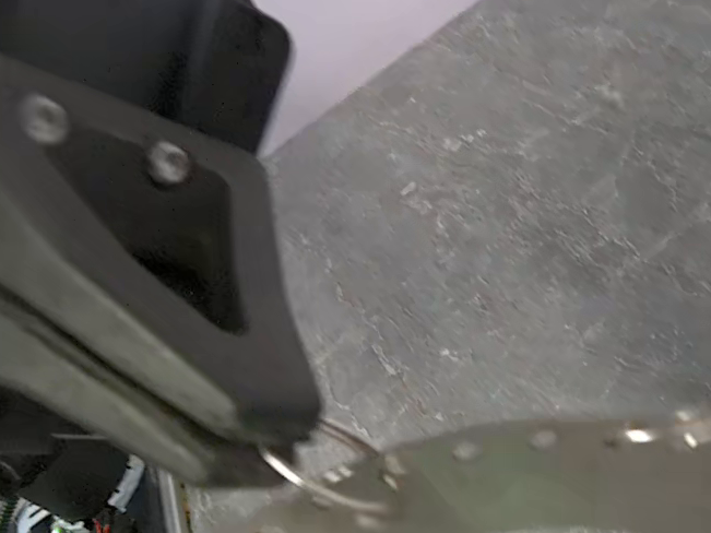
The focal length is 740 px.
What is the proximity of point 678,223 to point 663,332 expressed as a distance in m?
0.074

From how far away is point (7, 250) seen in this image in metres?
0.107

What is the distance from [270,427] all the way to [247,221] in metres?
0.054

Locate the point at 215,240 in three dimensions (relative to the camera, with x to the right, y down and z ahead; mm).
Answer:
(-24, -4, 143)

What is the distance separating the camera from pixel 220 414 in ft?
0.302

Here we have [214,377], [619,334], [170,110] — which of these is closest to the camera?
[214,377]

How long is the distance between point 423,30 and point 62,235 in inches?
26.72

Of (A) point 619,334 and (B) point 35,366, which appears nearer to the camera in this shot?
(B) point 35,366

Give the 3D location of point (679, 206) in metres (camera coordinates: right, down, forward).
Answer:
(0.197, -0.033, 0.427)

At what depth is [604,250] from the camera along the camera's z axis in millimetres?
437

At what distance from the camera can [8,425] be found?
0.163 m

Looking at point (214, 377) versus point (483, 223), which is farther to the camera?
point (483, 223)

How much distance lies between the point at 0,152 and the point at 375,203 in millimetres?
479

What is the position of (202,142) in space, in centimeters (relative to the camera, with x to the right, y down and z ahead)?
(-2.8, -2.1, 15.2)

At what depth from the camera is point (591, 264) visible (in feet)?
1.428

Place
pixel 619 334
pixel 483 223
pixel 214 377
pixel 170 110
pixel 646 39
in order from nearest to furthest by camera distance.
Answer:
pixel 214 377, pixel 170 110, pixel 619 334, pixel 483 223, pixel 646 39

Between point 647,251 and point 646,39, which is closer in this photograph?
point 647,251

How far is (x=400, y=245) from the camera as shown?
540 mm

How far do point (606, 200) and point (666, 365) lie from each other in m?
0.129

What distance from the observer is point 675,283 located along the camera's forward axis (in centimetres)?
39.4

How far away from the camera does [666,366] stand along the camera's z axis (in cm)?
36.6

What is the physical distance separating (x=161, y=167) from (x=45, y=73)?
0.022 m

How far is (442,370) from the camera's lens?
1.458 feet
